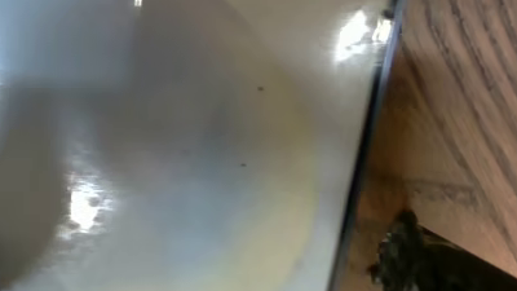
Operator: How much space is there between your fingertips and the phone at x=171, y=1? In cm, please. A rough figure will do.
Robot: 5 cm
